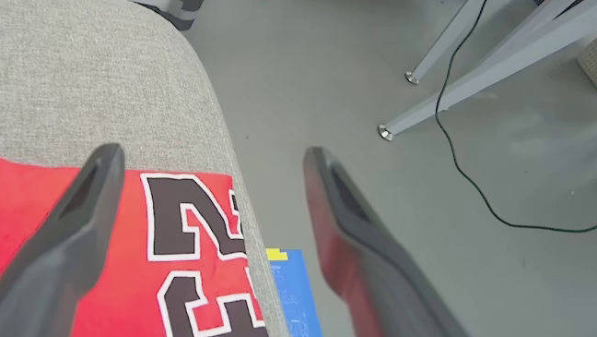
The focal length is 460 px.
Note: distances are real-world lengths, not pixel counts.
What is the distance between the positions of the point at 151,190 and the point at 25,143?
74 mm

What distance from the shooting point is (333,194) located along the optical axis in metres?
0.093

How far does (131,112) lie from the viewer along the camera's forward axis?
0.279 metres

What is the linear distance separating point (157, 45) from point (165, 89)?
45 millimetres

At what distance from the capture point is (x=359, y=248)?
0.082m

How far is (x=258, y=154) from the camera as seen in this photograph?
79.2 cm

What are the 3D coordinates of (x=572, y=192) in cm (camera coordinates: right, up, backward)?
(62.9, -5.0, -122.5)

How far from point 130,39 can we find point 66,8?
0.051 m

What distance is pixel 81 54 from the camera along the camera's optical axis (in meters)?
0.277

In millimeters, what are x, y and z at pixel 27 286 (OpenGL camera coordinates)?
(-43, -19, -67)

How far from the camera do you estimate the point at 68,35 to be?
0.280 metres

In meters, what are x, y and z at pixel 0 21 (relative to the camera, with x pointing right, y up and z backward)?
(-0.189, 0.093, -0.251)

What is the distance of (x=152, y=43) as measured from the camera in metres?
0.328

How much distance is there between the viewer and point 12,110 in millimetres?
225

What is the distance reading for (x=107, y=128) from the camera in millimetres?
259
